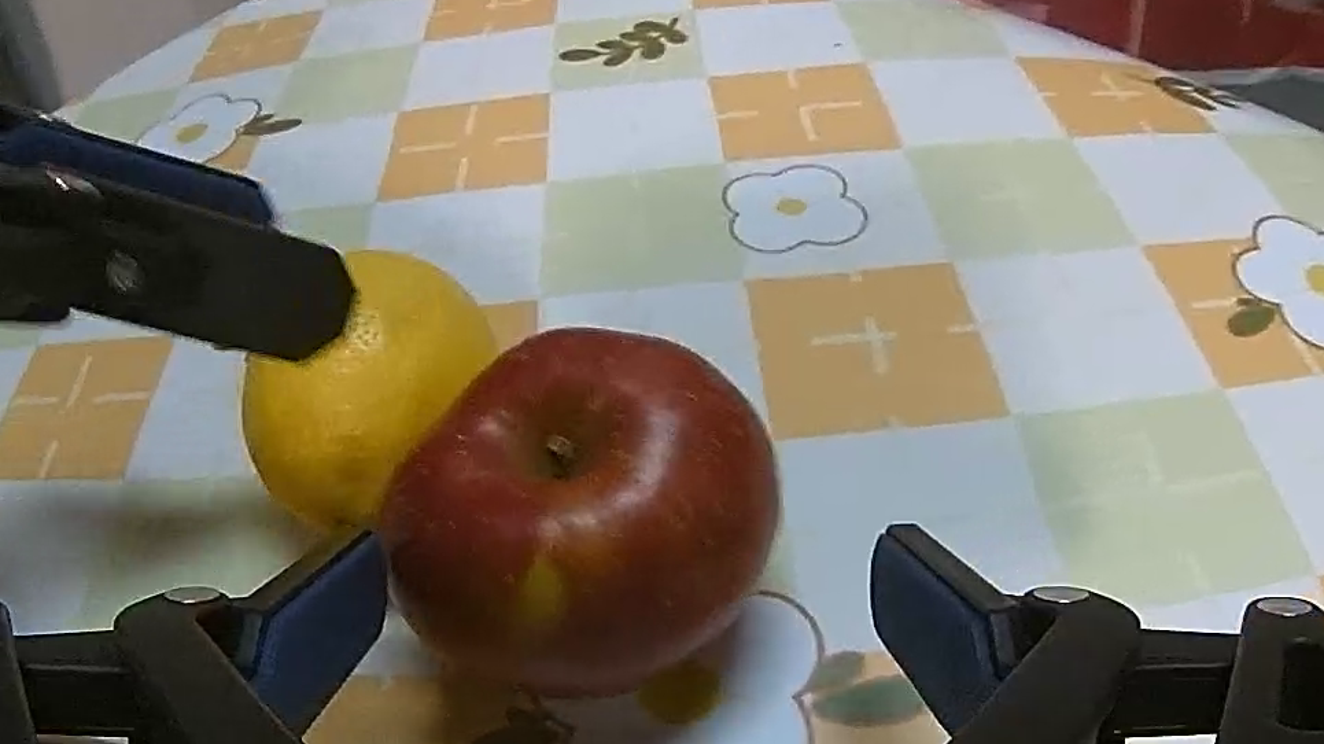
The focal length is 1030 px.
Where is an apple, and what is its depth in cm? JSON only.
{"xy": [587, 516], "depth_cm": 15.1}
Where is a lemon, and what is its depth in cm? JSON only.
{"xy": [328, 423], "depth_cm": 19.0}
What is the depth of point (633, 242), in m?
0.286
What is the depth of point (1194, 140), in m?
0.292
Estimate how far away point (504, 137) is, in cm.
33.9
